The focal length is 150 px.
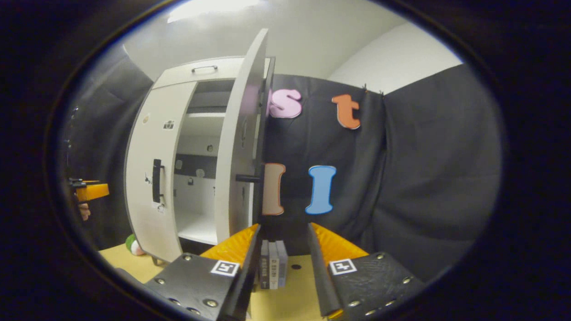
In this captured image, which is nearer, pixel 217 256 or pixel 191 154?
pixel 217 256

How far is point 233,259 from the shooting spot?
0.245 feet

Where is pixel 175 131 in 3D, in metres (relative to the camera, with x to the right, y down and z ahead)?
(-0.354, -0.108, 0.366)

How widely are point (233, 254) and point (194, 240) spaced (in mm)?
443

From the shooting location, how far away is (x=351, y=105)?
2.945 ft

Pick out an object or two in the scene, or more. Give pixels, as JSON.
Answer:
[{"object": "table", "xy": [292, 303]}]

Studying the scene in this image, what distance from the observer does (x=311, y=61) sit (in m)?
1.682

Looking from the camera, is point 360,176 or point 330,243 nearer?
point 330,243

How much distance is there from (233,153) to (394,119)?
113.9 centimetres

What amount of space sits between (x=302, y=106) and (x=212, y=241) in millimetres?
888

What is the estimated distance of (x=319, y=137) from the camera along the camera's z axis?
82.5 cm

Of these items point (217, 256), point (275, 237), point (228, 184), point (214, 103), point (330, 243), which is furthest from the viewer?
point (275, 237)

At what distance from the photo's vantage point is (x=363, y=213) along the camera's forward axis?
840 millimetres

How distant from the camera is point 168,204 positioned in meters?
0.340

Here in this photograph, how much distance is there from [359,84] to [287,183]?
4.935 ft

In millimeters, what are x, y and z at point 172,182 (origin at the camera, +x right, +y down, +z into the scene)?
(-360, 77, 358)

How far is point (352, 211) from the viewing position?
821 millimetres

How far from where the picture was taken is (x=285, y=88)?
824 mm
